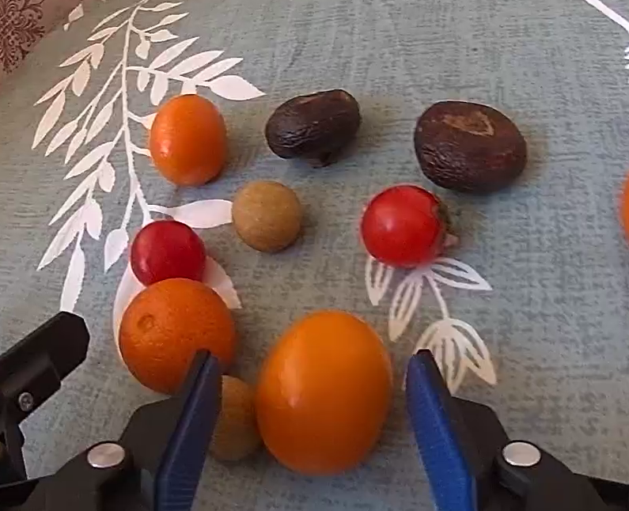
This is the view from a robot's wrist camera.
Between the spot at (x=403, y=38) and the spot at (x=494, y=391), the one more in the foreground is the spot at (x=494, y=391).
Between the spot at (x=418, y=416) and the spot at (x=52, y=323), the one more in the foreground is the spot at (x=418, y=416).
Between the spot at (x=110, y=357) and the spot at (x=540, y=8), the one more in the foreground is the spot at (x=110, y=357).
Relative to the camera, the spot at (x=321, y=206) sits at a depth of 7.5 inches.
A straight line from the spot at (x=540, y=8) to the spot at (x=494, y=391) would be 7.9 inches long.
